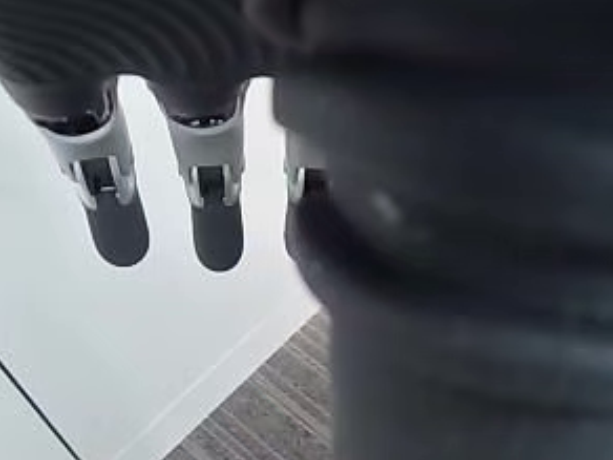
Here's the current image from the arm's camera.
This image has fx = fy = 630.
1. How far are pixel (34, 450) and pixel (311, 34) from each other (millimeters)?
roughly 608 mm
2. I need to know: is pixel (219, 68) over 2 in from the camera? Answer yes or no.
yes
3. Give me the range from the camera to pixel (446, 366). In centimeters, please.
roughly 6.3 cm
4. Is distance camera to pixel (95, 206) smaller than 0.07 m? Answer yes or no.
no
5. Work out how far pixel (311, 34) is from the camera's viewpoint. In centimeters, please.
roughly 6.9 cm
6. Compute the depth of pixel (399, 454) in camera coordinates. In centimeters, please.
roughly 6.9 cm
